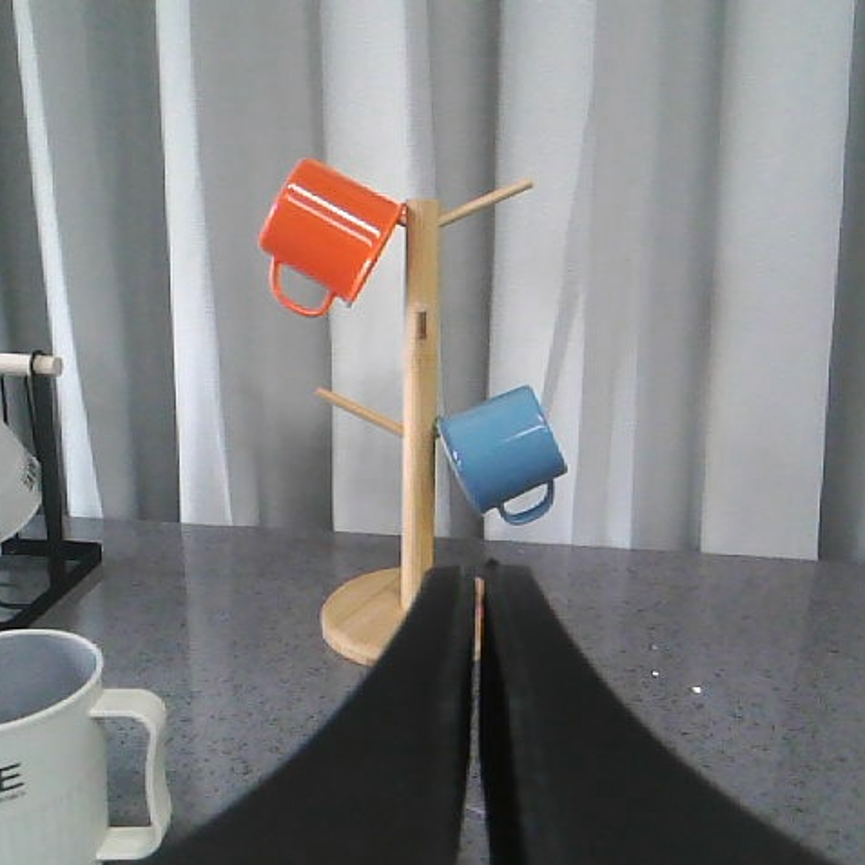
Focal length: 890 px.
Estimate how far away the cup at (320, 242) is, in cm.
51.9
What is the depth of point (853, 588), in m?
0.691
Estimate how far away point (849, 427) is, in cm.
72.5
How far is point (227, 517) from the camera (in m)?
0.780
